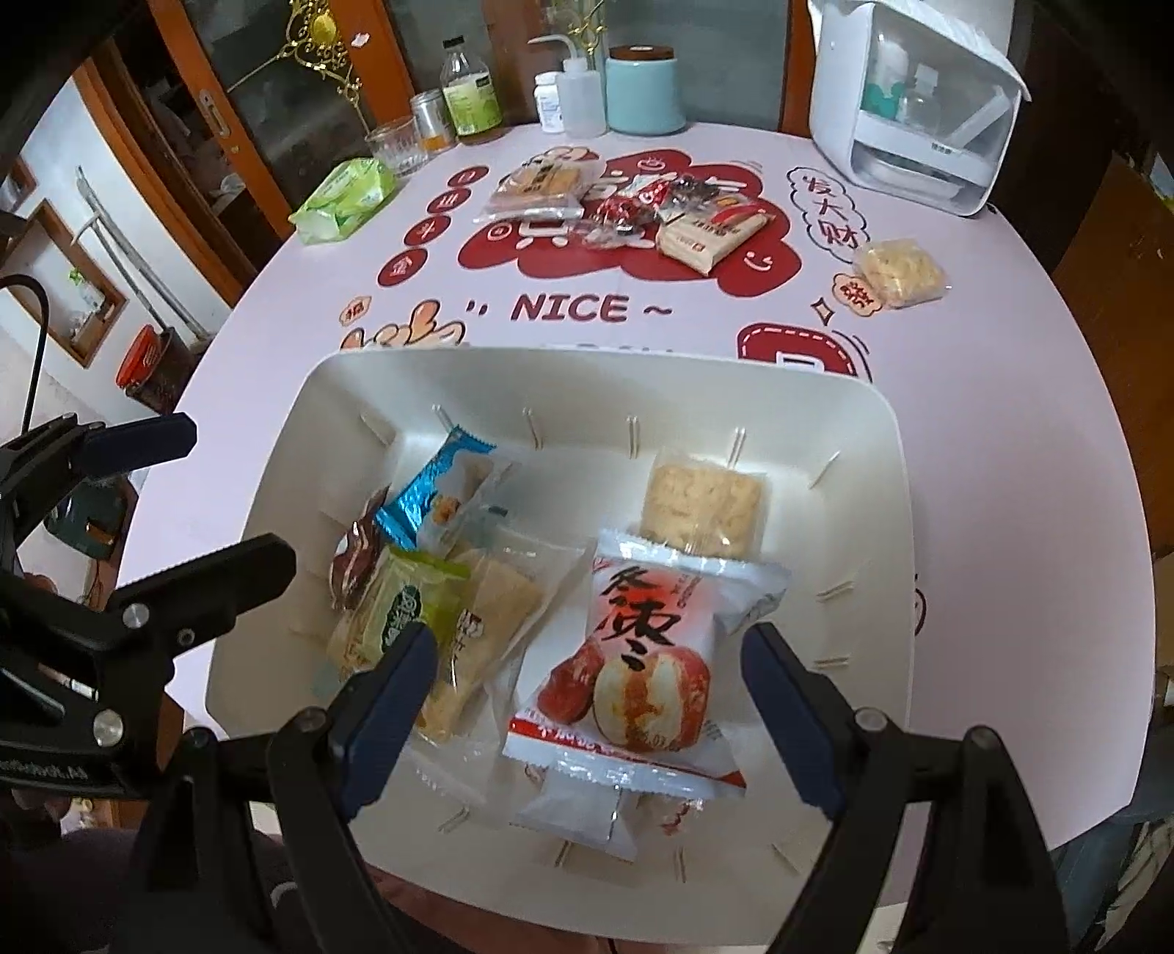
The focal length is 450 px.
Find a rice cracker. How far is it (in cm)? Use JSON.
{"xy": [705, 500], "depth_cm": 22.4}
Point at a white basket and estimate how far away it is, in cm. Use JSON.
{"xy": [866, 470], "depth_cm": 19.0}
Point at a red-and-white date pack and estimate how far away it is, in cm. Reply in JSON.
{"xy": [632, 661], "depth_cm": 15.0}
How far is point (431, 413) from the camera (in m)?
0.269
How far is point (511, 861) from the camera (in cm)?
17.9
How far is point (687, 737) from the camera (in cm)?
13.0
